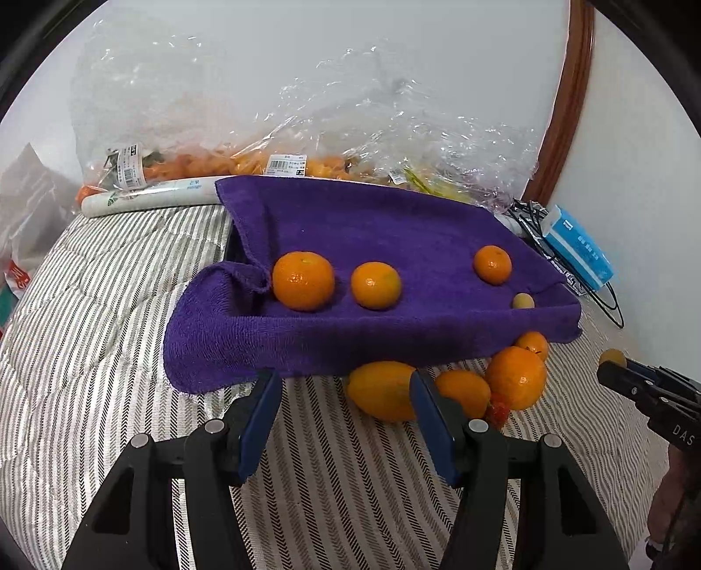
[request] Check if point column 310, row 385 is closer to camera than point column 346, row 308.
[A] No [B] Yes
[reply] B
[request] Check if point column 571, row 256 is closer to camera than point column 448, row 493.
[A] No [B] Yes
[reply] A
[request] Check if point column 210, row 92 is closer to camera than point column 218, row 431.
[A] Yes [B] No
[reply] B
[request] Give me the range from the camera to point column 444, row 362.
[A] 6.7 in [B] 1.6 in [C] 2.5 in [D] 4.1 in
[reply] A
